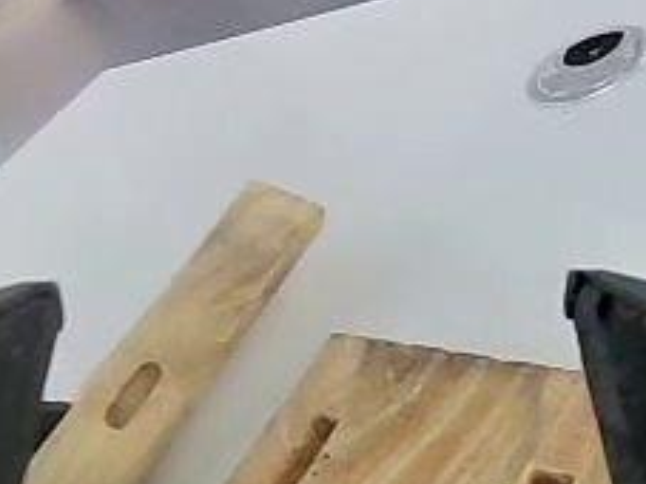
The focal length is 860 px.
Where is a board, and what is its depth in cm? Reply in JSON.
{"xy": [155, 377], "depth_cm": 36.5}
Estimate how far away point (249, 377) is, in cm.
36.5
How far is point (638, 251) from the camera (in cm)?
29.3
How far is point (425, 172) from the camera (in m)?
0.407
